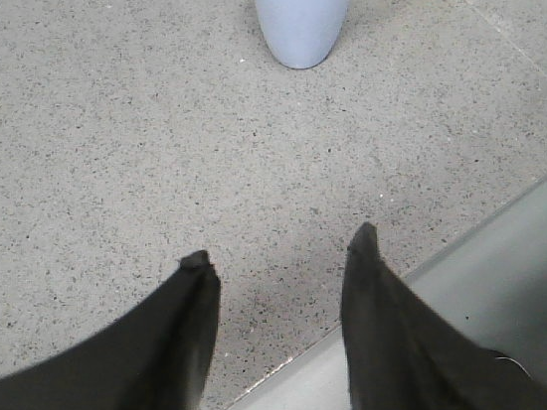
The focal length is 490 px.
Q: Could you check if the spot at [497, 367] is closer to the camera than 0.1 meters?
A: yes
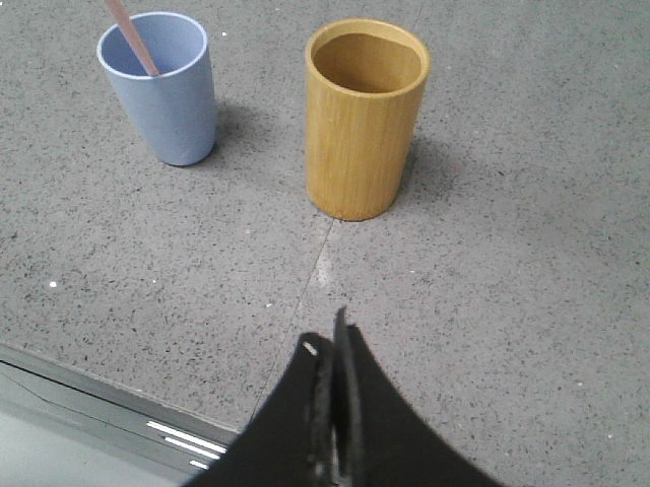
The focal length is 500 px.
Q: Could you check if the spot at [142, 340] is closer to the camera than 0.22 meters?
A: no
